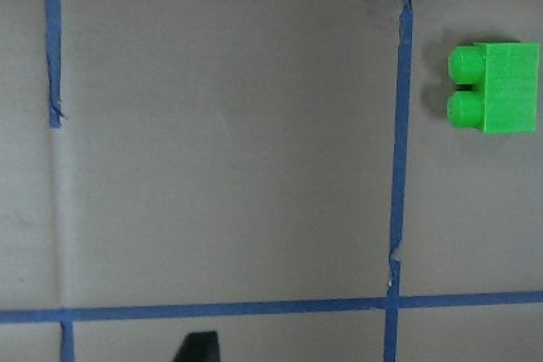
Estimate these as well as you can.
(1) Robot, how far are your fingertips from the green block at pixel (x=498, y=105)?
Solution: 27.6 cm.
